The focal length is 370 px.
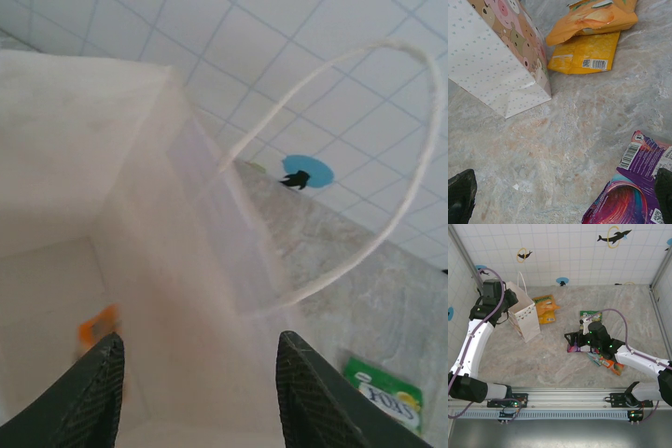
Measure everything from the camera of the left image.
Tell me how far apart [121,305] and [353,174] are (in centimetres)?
41.3

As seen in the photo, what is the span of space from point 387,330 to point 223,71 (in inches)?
17.88

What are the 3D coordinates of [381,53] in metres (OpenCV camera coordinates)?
(0.176, -0.192, 0.422)

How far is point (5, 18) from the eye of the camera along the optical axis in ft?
1.532

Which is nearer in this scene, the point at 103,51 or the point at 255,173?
the point at 103,51

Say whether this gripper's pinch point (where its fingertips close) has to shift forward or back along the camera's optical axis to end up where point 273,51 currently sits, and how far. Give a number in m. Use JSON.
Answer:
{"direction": "forward", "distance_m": 0.348}

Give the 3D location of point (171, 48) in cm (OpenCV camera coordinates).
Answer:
(-6.7, -22.4, 46.3)

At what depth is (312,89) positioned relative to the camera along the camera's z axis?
47.6 centimetres

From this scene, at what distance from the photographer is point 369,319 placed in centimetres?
57.2

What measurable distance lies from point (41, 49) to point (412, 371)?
0.724 meters

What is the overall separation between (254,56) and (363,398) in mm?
455

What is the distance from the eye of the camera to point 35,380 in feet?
1.042

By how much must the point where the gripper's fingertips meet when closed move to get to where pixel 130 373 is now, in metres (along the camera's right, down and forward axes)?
(-0.085, 0.113, 0.255)

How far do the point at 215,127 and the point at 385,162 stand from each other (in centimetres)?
25.5

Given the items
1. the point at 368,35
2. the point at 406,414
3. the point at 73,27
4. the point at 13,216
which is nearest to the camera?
the point at 13,216

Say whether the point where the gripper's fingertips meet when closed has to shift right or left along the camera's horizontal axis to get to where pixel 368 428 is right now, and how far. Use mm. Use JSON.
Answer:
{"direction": "right", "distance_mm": 27}

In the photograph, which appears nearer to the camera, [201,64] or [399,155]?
[201,64]

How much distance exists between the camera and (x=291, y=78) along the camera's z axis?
468 millimetres

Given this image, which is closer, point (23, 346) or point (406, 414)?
point (23, 346)

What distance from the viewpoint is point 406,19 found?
38.9 cm

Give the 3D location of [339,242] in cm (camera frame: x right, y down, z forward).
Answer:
(18.6, 3.0, 60.9)

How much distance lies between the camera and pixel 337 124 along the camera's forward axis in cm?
51.4

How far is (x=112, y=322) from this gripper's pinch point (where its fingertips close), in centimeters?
28.8

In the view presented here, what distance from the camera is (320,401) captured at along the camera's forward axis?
6.5 centimetres

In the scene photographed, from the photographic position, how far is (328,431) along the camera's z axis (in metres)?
0.062

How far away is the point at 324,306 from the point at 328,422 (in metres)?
0.501

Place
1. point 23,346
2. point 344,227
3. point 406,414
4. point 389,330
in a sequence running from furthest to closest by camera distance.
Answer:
point 344,227 > point 389,330 > point 406,414 > point 23,346
